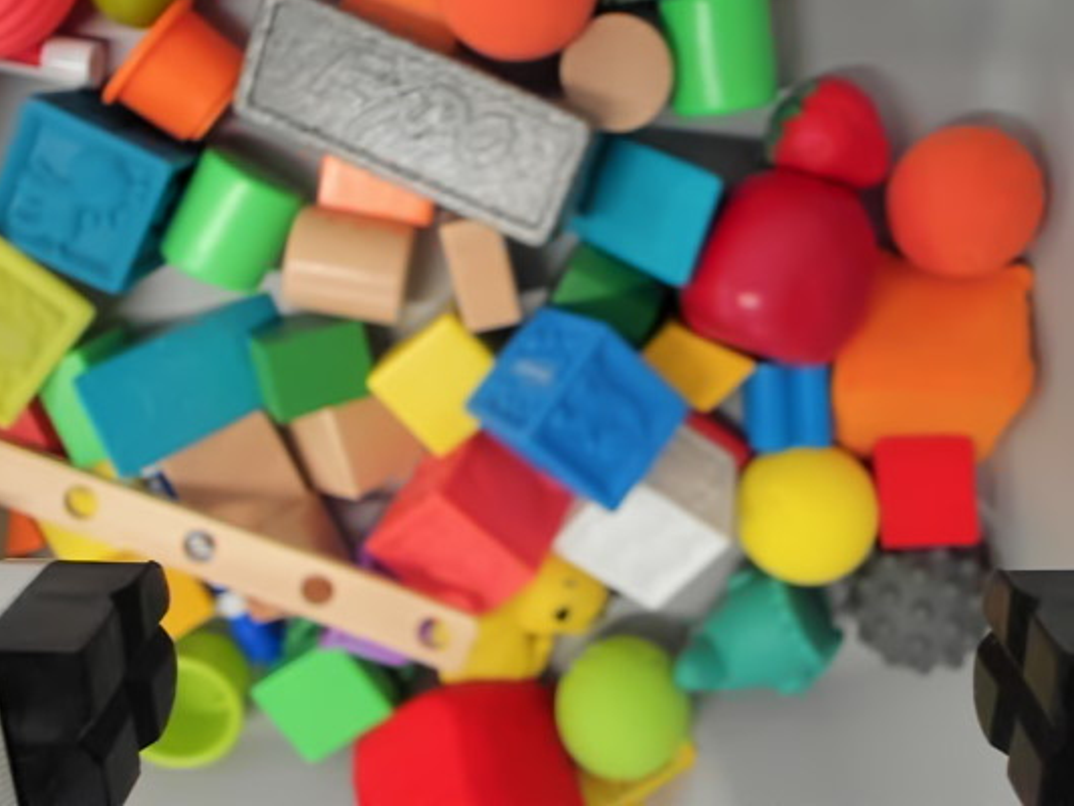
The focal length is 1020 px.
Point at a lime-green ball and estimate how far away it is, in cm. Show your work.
Location: (621, 706)
Endpoints: (561, 737), (675, 685)
Apparent size = sqrt((675 - 561)^2 + (737 - 685)^2) = 125 px
Actual size ≈ 5.5 cm
Depth = focal length * actual size / apparent size = 1020 * 5.5 / 125 = 44.9 cm
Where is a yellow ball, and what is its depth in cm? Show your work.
Location: (811, 508)
Endpoints: (741, 521), (878, 513)
Apparent size = sqrt((878 - 741)^2 + (521 - 513)^2) = 137 px
Actual size ≈ 5.7 cm
Depth = focal length * actual size / apparent size = 1020 * 5.7 / 137 = 42.4 cm
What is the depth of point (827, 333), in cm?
38.9
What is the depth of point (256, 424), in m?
0.43
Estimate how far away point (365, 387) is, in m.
0.42
